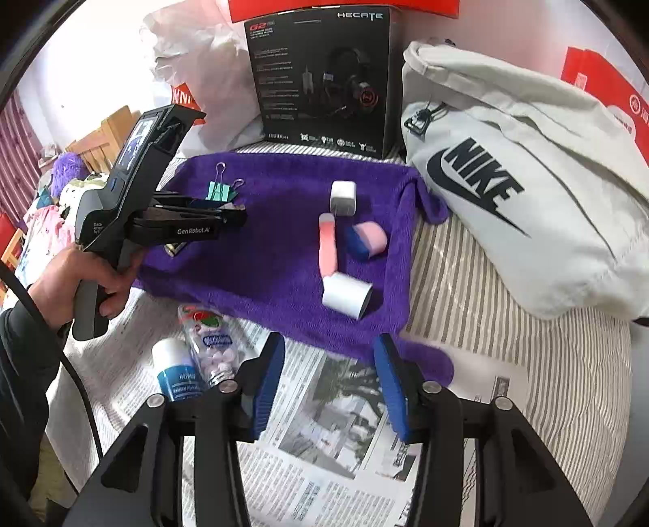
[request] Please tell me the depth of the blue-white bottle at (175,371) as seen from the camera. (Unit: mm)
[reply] 149 mm
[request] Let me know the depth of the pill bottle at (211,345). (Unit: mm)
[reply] 161 mm
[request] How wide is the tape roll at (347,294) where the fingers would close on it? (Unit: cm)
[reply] 3.6 cm
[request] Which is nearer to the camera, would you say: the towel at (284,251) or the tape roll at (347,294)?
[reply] The tape roll
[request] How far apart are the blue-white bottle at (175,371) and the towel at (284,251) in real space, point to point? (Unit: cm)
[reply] 14.9 cm
